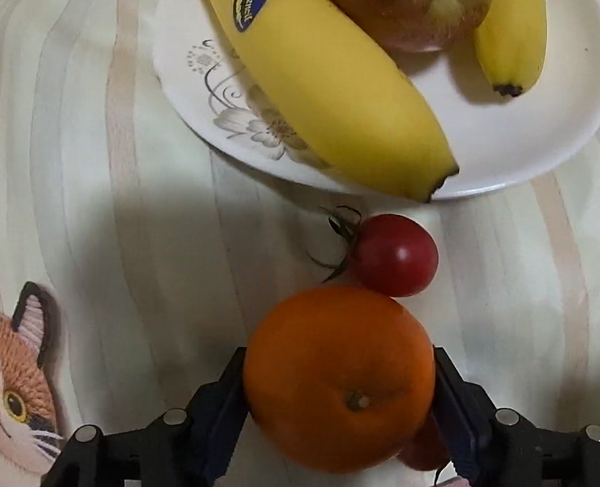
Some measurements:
Locate the white plate with one point.

(576, 119)

Could you estimate how far the reddish fruit at pixel (425, 448) is from the camera?

4 in

